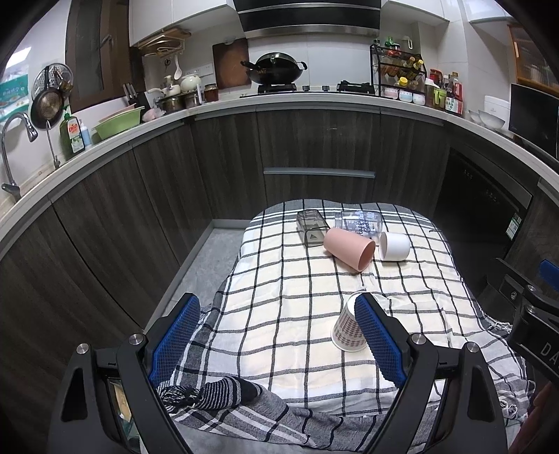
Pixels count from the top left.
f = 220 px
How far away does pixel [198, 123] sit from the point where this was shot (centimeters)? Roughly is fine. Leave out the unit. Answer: 97
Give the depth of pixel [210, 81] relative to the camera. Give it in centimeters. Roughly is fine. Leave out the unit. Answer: 124
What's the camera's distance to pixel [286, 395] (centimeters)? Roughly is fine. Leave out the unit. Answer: 26
